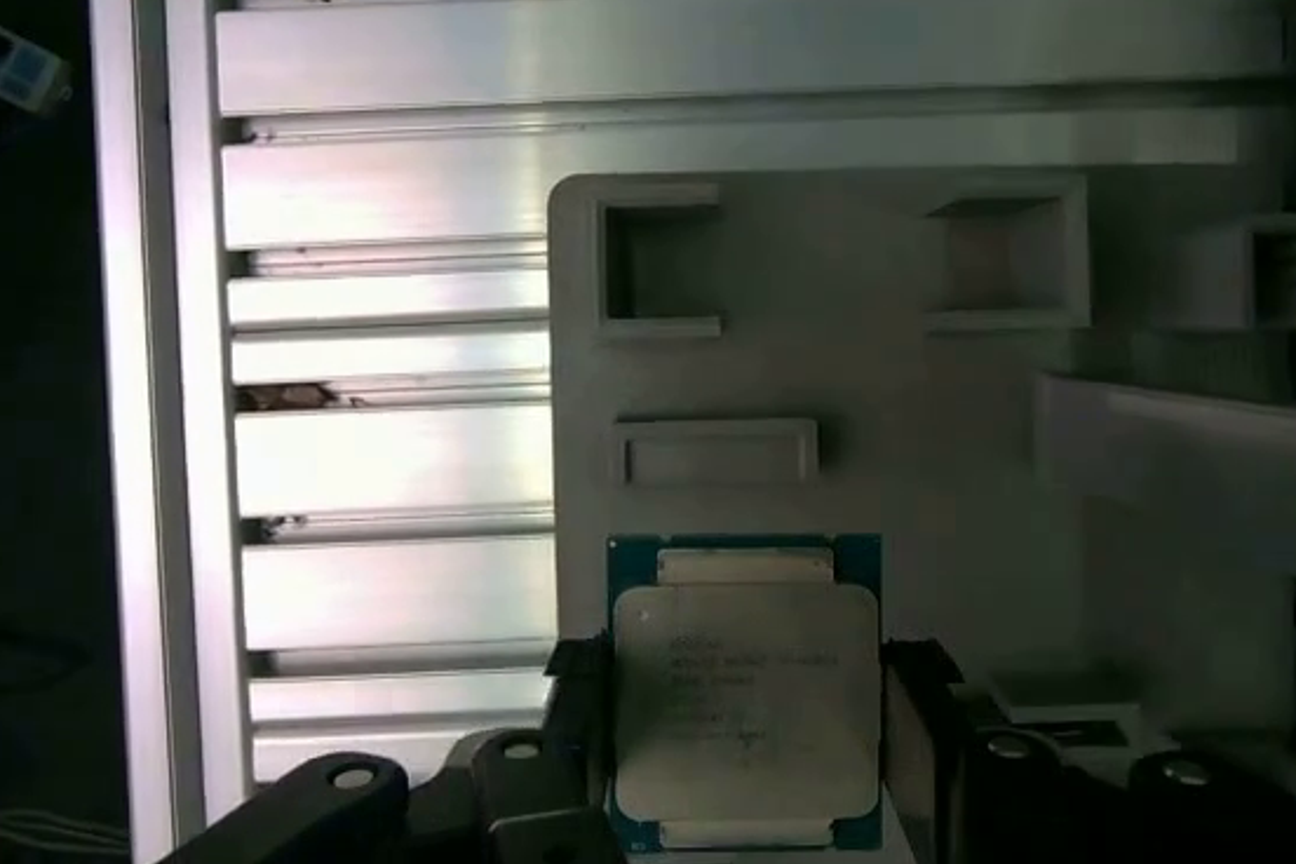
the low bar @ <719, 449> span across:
0.017 metres
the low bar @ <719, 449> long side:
0.055 metres
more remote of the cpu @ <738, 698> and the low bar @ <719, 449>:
The low bar
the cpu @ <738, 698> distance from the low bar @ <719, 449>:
0.116 metres
